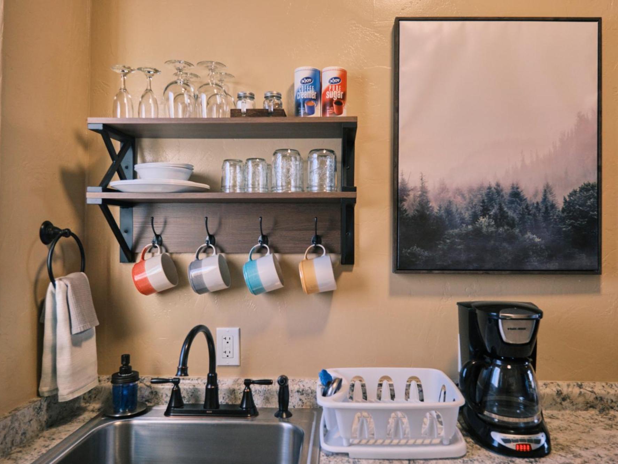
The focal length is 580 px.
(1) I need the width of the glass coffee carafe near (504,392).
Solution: Around 18 centimetres
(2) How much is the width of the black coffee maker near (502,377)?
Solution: Around 18 centimetres
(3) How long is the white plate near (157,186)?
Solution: Around 25 centimetres
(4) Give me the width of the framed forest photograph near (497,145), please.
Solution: Around 57 centimetres
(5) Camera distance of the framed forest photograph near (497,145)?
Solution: Around 161 centimetres
